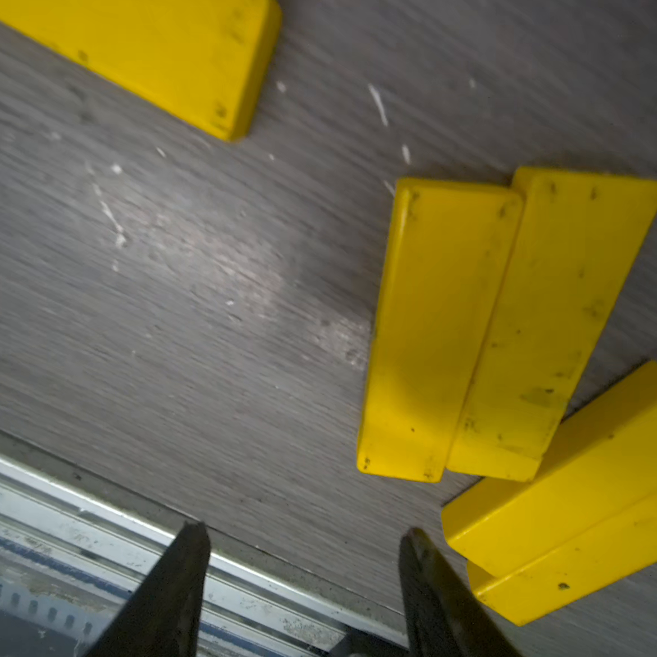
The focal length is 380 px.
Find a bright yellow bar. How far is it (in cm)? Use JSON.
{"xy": [587, 219], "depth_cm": 9.3}
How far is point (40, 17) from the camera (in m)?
0.09
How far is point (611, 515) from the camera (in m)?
0.13
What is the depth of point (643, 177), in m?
0.10
